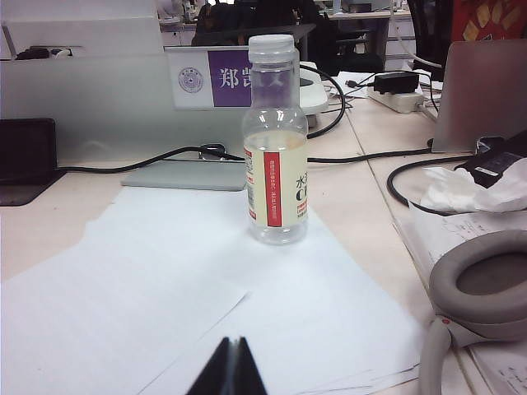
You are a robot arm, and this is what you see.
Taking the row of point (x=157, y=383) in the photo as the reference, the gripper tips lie above it.
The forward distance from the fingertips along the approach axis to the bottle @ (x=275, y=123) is 26.3 cm.
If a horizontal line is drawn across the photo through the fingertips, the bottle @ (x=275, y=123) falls above it.
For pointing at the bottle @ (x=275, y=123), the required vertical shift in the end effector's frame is down.
